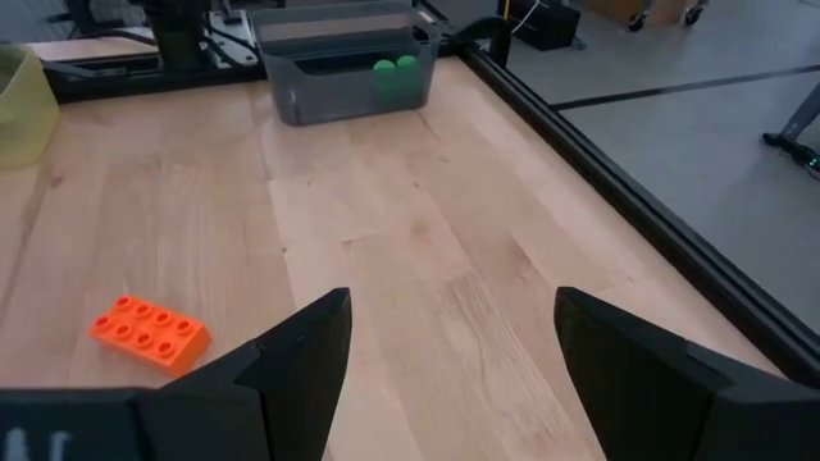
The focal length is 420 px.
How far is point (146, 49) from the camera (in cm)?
55.3
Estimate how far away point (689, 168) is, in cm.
177.3
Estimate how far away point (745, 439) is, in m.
0.052
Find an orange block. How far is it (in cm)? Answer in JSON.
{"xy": [144, 328], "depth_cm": 25.5}
